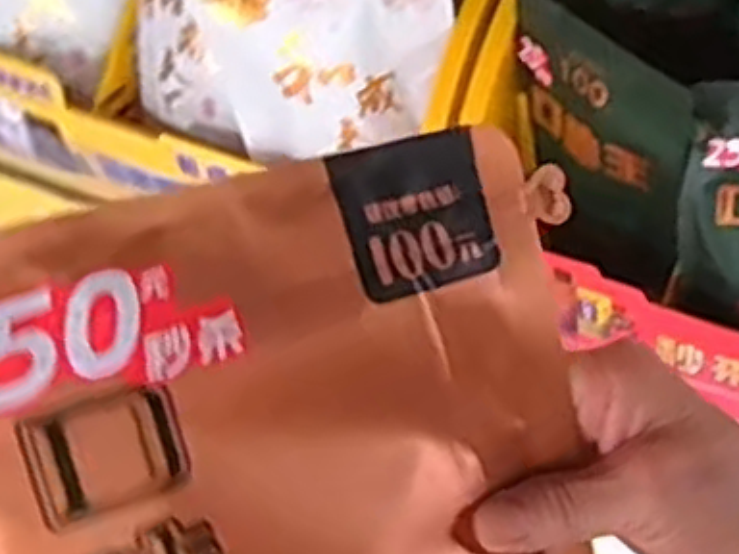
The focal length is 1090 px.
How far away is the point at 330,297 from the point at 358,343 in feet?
0.049

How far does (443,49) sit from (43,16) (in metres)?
0.346

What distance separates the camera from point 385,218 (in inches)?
12.02

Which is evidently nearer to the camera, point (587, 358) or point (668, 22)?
point (587, 358)

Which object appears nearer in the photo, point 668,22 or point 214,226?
point 214,226

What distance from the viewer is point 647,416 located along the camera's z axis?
32.1 centimetres

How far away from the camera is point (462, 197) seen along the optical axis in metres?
0.314

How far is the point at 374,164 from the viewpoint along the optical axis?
0.309 meters

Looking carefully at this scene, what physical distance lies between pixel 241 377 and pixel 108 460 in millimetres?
35

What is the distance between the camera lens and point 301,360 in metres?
0.294

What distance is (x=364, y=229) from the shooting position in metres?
0.302

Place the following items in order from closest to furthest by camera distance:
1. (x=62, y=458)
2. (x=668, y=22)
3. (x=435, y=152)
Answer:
(x=62, y=458)
(x=435, y=152)
(x=668, y=22)

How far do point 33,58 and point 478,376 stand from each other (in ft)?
2.234

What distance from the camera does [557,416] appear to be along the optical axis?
327 millimetres

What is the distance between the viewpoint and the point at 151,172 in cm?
89.7

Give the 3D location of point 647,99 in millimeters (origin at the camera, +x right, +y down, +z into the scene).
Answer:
(162, -105, 620)

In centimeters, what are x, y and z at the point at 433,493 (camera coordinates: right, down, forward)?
(1.9, 6.1, 31.4)

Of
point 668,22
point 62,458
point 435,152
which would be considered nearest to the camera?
point 62,458

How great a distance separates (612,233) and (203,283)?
491 mm

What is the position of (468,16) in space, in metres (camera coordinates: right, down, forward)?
(0.064, -0.169, 0.704)

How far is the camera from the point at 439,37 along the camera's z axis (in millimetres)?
734
